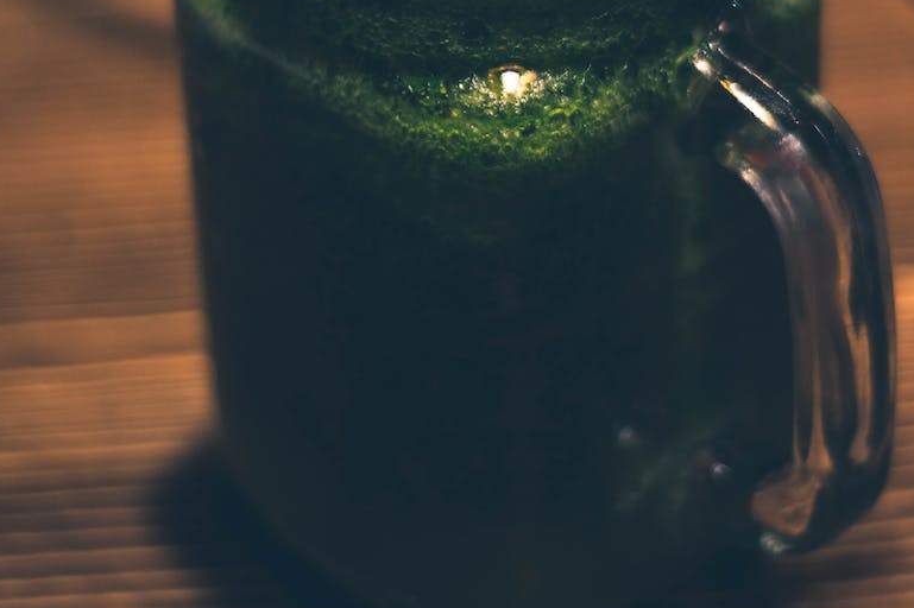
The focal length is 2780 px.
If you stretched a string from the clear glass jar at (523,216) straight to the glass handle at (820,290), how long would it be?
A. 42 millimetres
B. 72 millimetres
A.
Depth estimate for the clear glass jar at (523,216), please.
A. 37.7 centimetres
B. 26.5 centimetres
A.
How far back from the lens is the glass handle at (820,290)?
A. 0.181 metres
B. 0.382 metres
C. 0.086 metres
B.
